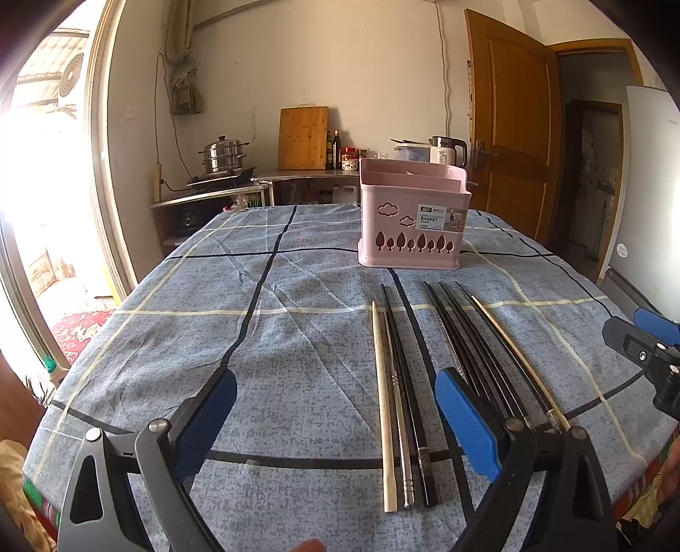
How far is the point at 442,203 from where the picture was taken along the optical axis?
29.9cm

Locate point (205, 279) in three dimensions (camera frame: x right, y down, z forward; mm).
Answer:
(-178, -24, 323)

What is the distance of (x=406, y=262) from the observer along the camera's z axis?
13.63 inches

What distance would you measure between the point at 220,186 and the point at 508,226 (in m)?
1.326

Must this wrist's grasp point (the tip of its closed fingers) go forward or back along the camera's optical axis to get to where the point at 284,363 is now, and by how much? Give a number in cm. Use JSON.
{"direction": "forward", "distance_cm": 7.0}

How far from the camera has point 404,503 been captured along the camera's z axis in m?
0.107

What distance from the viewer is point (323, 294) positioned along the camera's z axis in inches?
11.28

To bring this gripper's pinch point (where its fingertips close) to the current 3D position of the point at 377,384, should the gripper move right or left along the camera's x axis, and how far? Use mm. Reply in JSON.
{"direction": "right", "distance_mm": 30}

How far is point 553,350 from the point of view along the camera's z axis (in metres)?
0.192

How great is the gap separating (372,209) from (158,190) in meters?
1.469

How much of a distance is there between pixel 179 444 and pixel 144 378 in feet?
0.558

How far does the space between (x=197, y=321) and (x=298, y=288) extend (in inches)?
4.68

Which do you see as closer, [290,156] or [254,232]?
[254,232]

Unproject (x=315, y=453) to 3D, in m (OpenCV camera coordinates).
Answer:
(-0.013, 0.094, 0.136)

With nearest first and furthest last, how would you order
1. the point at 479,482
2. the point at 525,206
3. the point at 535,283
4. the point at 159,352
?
the point at 479,482 < the point at 159,352 < the point at 535,283 < the point at 525,206

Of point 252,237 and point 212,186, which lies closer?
point 252,237

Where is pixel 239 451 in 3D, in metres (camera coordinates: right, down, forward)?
(-0.060, 0.095, 0.133)

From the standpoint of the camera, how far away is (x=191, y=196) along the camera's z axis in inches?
46.29

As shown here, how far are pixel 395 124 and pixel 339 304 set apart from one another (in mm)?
1673

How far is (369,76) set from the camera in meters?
1.243

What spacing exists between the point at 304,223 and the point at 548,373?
1.571ft

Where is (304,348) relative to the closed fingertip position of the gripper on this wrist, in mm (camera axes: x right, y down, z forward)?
(-27, 8, 84)

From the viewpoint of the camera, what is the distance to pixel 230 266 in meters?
0.356

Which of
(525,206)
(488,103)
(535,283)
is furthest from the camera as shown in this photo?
(525,206)

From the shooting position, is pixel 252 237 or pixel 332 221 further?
pixel 332 221

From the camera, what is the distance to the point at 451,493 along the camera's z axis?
108mm

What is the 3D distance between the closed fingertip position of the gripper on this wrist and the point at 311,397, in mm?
59
